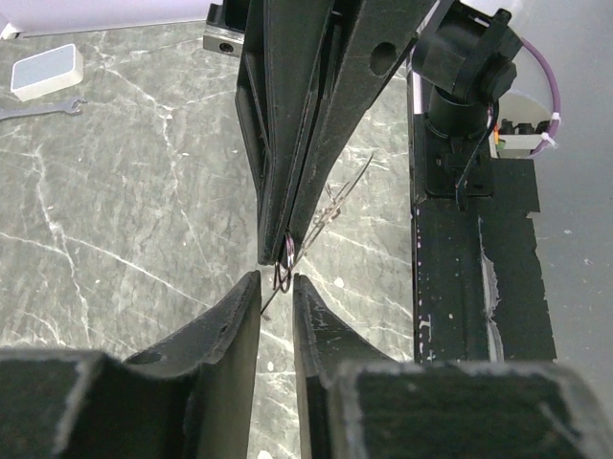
Could you estimate how far pixel <167, 273> is from the camera? Report lengths in centimeters.
Answer:
45.3
Could you estimate how far pixel <541, 321> is from the camera? Report lengths in centimeters.
Answer:
37.7
Could you estimate how far pixel <198, 268> is from the camera? Report lengths in centimeters.
Answer:
45.1
